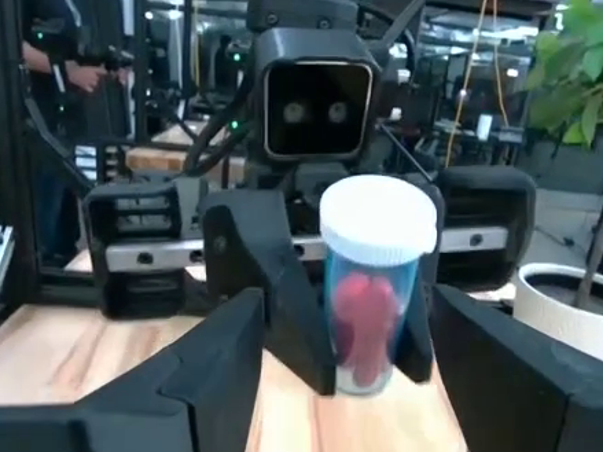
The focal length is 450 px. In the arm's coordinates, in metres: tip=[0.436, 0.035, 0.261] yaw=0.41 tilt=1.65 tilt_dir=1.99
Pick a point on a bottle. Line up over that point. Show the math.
Bottle: pixel (374, 298)
Spot straight below the gripper: (355, 309)
Offset right in the picture: about 0.003 m
Offset up in the picture: about -0.003 m
Picture right, in the arm's axes = (cos(yaw), sin(yaw)) = (cos(0.41), sin(0.41)) = (0.917, 0.399)
Picture up, in the arm's axes = (-sin(yaw), cos(yaw)) = (-0.399, 0.917)
Move = offset right * picture right + offset up * picture up = 0.003 * (0.917, 0.399) + (-0.003) * (-0.399, 0.917) = (0.004, -0.002) m
New position = tip + move = (0.436, 0.035) + (0.004, -0.002) = (0.440, 0.033) m
Length of the move = sqrt(0.004^2 + (-0.002)^2) = 0.004 m
Lined up before moving (within 0.02 m)? 0.004 < 0.02, so yes
